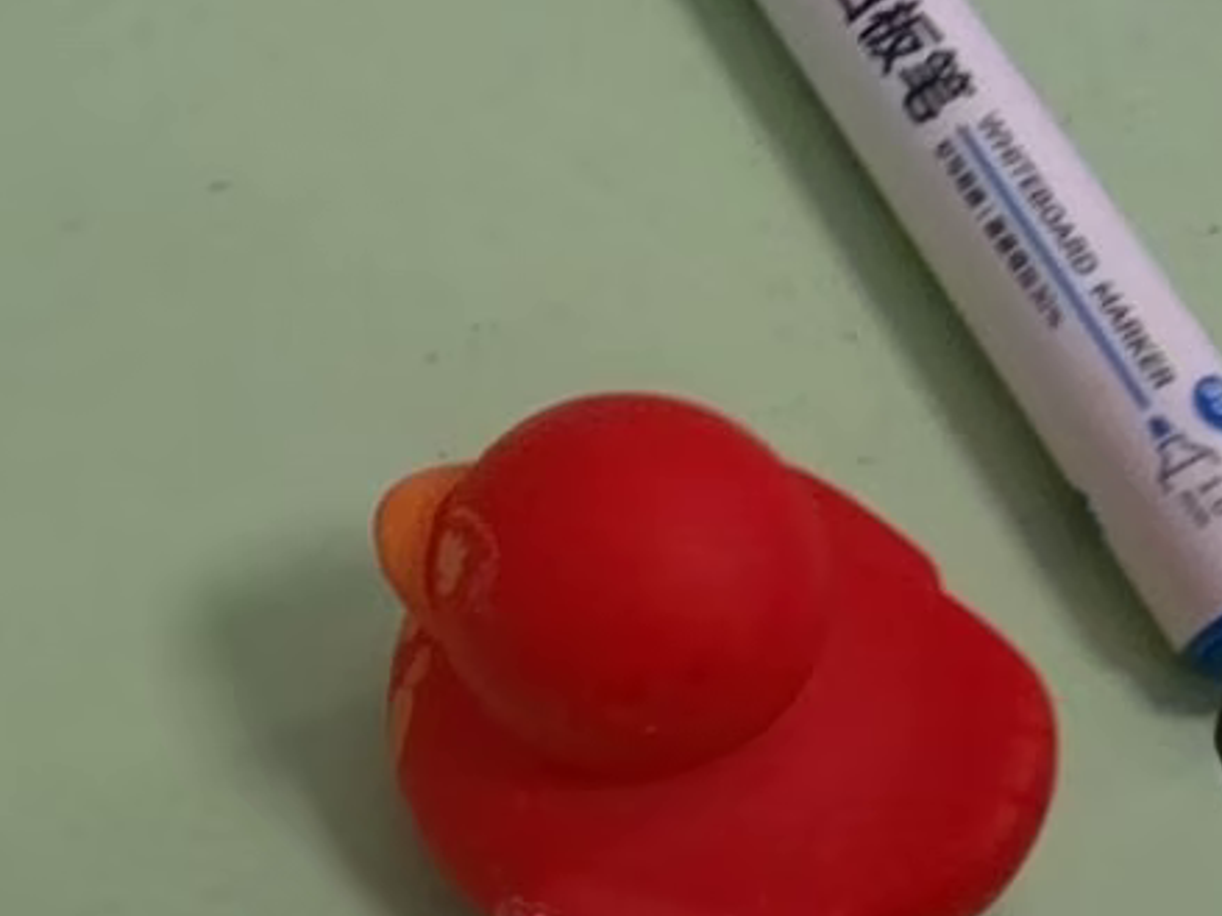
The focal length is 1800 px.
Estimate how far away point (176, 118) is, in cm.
18.2
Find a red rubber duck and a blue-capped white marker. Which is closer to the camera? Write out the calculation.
Red rubber duck: at (713, 705), depth ≈ 12.6 cm
Blue-capped white marker: at (992, 182), depth ≈ 16.7 cm
Compare the depths: 12.6 < 16.7
Answer: red rubber duck
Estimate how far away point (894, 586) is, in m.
0.142
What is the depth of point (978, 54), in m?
0.170
